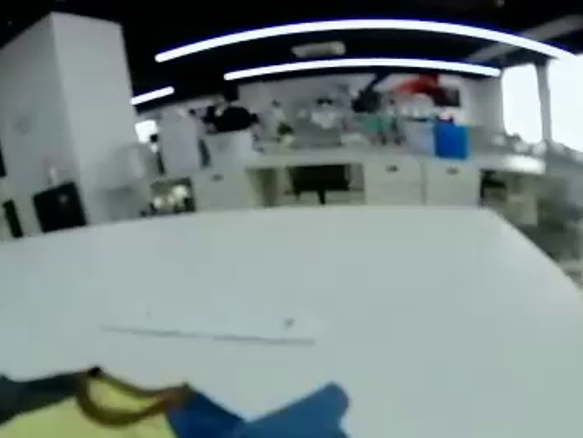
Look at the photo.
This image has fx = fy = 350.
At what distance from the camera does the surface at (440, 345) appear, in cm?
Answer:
I'd say 34.0 cm.
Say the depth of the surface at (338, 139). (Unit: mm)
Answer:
About 3560 mm from the camera.
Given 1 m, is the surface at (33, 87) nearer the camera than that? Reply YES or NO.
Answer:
NO.
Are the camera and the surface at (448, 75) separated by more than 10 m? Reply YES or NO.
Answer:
NO.
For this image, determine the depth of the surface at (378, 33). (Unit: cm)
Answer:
About 529.6 cm.
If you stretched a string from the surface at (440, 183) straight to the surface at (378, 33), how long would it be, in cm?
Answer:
It comes to 442.2 cm.
